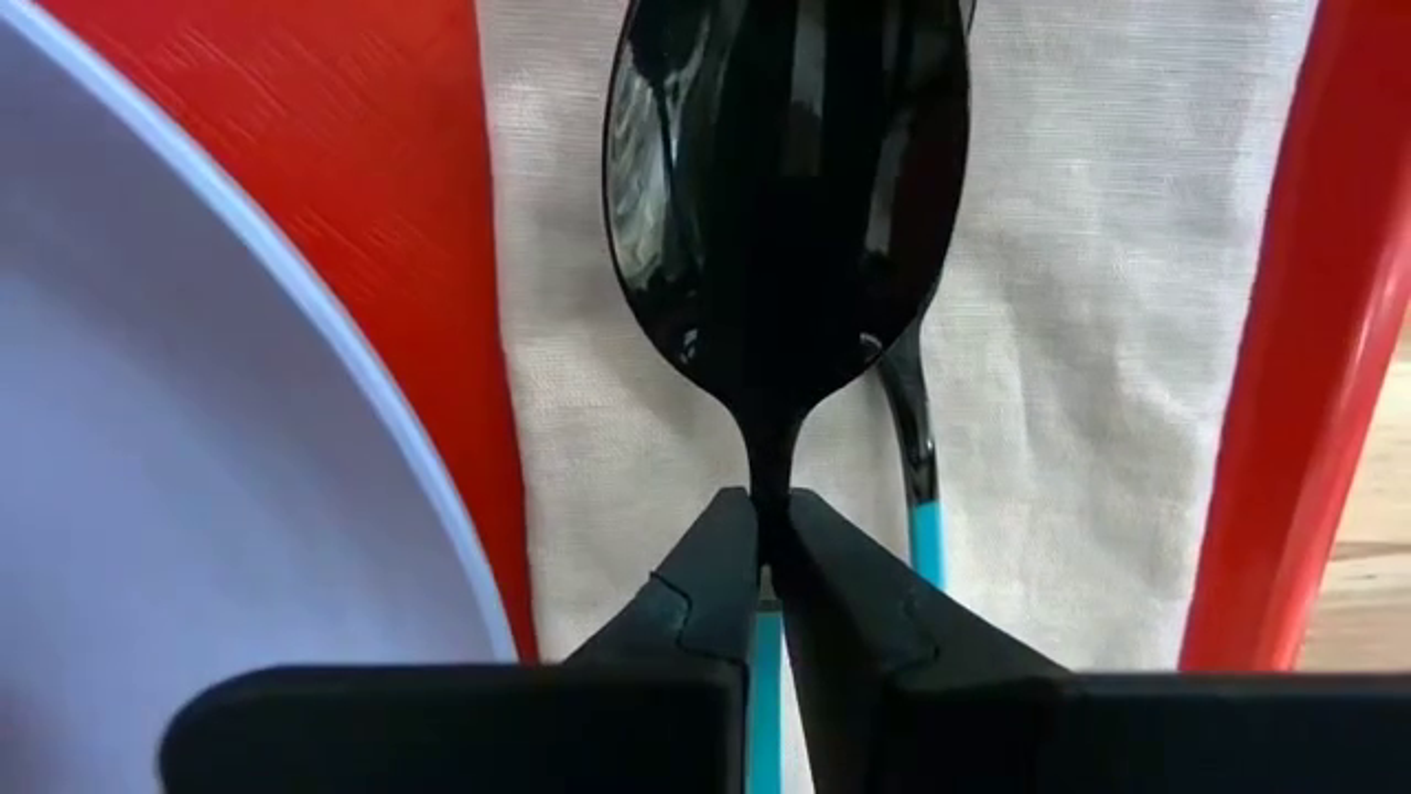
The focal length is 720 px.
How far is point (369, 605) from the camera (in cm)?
11.4
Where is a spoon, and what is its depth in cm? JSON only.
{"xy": [785, 131], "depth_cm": 8.9}
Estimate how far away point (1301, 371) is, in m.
0.125
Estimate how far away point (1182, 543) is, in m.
0.137
